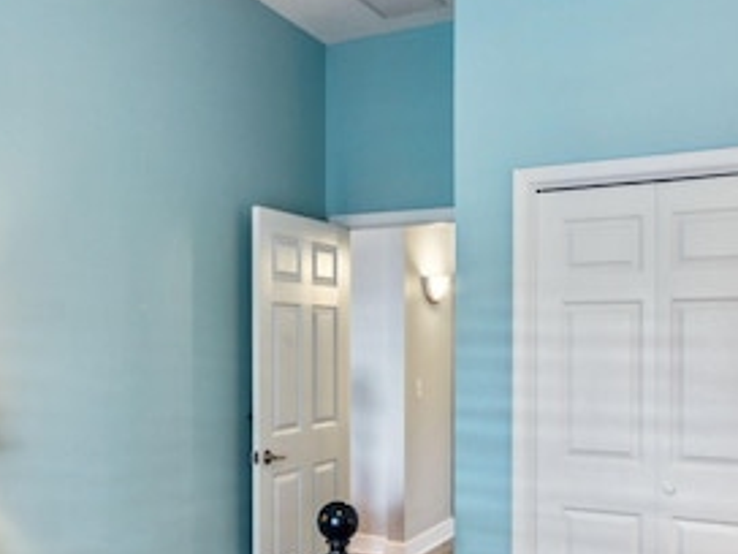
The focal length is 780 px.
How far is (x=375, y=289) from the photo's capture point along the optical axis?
499 cm

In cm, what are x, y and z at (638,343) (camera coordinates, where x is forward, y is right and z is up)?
(281, 96, -25)

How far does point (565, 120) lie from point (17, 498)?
7.56ft

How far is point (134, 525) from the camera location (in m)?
2.82

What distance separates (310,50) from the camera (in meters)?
4.18

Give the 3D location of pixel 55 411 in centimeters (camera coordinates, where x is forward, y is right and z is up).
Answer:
(253, -104, -45)

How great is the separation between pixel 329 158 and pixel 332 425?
141 centimetres

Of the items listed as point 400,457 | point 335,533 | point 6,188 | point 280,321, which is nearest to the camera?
point 335,533

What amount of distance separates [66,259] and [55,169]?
296mm

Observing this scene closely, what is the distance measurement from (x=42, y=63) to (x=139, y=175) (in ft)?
1.74

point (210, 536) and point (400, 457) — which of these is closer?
point (210, 536)

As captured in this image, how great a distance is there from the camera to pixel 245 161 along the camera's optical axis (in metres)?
3.62

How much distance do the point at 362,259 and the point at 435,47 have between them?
4.87 ft

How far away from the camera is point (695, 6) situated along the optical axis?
285 centimetres

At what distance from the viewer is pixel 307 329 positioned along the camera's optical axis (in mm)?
3770

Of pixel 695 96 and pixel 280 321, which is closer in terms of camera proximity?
pixel 695 96

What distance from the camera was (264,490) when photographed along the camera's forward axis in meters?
3.38

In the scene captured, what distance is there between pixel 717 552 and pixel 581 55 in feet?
6.01

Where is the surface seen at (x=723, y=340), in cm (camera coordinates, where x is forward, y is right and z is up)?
(270, 120, -23)

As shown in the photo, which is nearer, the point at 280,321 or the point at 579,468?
the point at 579,468

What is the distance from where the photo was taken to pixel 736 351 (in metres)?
2.68

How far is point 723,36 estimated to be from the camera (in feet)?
9.19

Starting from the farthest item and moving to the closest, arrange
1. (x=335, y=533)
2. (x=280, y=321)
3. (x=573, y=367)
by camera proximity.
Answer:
(x=280, y=321)
(x=573, y=367)
(x=335, y=533)
